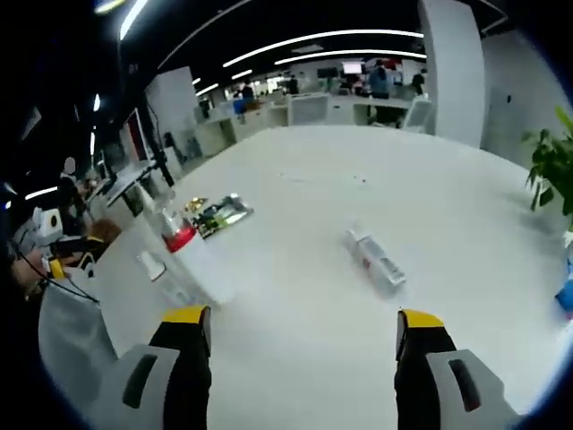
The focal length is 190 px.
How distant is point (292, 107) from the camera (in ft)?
4.870

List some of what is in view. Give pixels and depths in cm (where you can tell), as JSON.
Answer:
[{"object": "red-capped bottle", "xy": [179, 237], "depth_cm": 15.4}, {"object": "clear bottle", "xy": [376, 260]}]

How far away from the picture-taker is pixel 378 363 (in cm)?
14.7

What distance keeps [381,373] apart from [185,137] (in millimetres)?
4854

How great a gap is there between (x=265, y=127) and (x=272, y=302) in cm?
265.8

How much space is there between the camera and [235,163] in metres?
0.658

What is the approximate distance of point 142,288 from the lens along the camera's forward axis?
0.871 feet

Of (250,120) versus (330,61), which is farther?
(330,61)

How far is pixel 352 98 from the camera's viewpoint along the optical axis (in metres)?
2.304

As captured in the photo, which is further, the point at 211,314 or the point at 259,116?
the point at 259,116

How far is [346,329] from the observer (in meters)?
0.187

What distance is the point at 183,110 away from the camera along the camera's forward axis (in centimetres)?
333.9

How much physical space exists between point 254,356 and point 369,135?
81.7cm

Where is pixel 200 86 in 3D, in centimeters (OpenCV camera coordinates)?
(-270.9, -377.7, 371.1)

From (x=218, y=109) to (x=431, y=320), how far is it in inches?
150.81

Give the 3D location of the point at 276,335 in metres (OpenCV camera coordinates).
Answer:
(-0.025, 0.134, 0.194)

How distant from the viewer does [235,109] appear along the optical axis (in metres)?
2.530

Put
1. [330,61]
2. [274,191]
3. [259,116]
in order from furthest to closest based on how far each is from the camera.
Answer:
[330,61]
[259,116]
[274,191]
